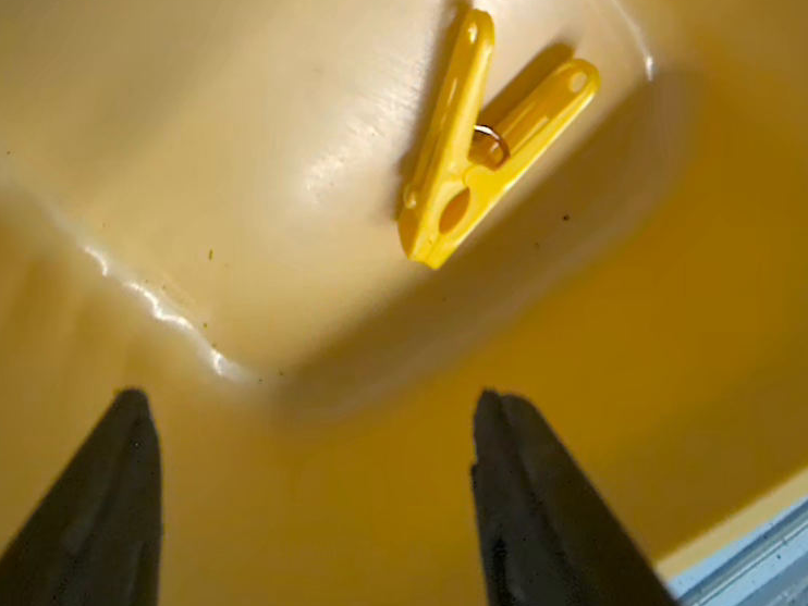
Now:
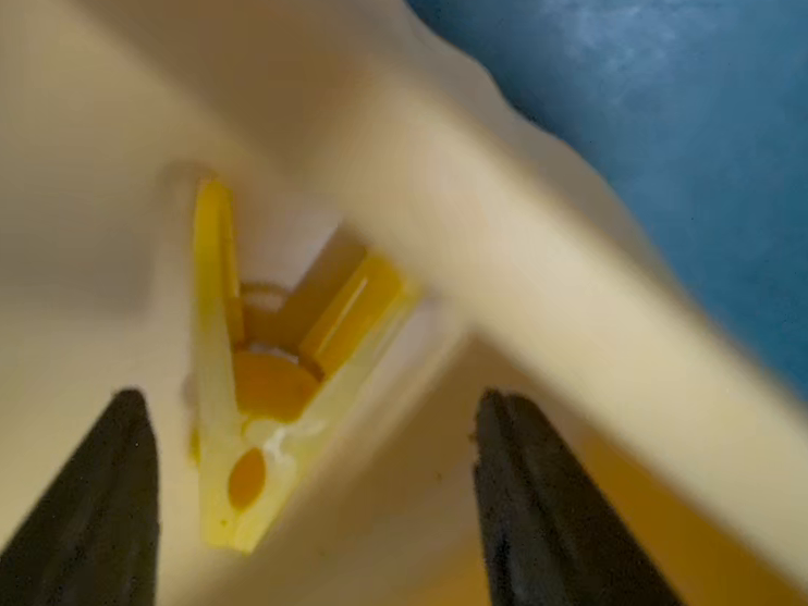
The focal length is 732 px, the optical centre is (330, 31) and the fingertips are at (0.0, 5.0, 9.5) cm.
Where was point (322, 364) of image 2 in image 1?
[506, 141]
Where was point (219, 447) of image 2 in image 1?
[433, 193]
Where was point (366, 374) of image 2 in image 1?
[546, 140]
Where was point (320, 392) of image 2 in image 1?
[510, 156]
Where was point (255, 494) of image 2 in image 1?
[457, 220]
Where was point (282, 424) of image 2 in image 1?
[490, 170]
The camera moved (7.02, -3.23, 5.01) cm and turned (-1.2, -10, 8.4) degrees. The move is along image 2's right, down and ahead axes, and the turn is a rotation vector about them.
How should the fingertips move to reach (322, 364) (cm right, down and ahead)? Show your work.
Same point in image 1: (506, 141)
Lens distortion: small
With the camera's turn undone = (506, 141) rotated by (1.2, 10, -8.4) degrees = (662, 94)
Shift in x = 662 − 322 = 340 px
Pixels from centre = 662 − 330 = 332 px
Depth = (focal length × move right − pixels from centre × move ahead) ÷ shift = (732 × 7.02 − 332 × 5.01) ÷ 340 = (5138.64 − 1663.32) ÷ 340 = 3475.32 ÷ 340 = 10.2 cm
Right of the camera ≈ -0.1 cm
Down from the camera ≈ 4.4 cm
Offset = (right, down, depth) − fingertips = (-0.1, 4.4, 10.2) − (0.0, 5.0, 9.5) = (-0.1, -0.6, 0.7) cm
Would closing now pinch that exact spot? maybe
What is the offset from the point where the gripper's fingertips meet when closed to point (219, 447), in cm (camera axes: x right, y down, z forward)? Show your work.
Same point in image 1: (433, 193)
Lens distortion: small
With the camera's turn undone = (433, 193) rotated by (1.2, 10, -8.4) degrees = (590, 157)
Shift in x = 590 − 219 = 371 px
Pixels from centre = 590 − 330 = 260 px
Depth = (focal length × move right − pixels from centre × move ahead) ÷ shift = (732 × 7.02 − 260 × 5.01) ÷ 371 = (5138.64 − 1302.6) ÷ 371 = 3836.04 ÷ 371 = 10.3 cm
Right of the camera ≈ -1.6 cm
Down from the camera ≈ 5.4 cm
Offset = (right, down, depth) − fingertips = (-1.6, 5.4, 10.3) − (0.0, 5.0, 9.5) = (-1.6, 0.4, 0.8) cm
Would closing now pinch that exact spot? maybe
